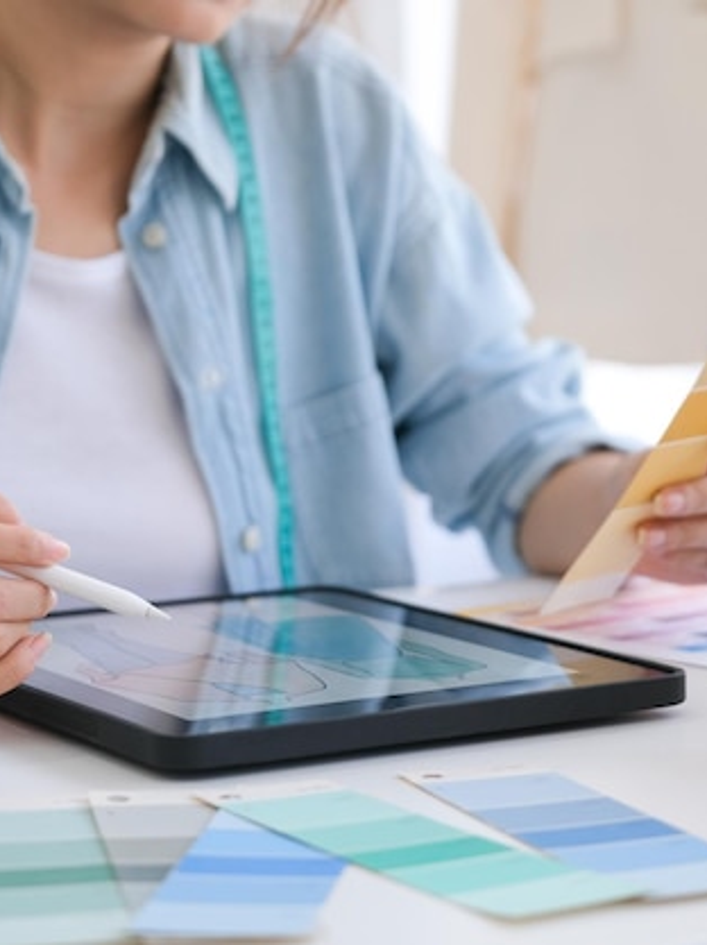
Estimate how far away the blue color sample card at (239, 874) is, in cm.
64.3
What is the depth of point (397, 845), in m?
0.688
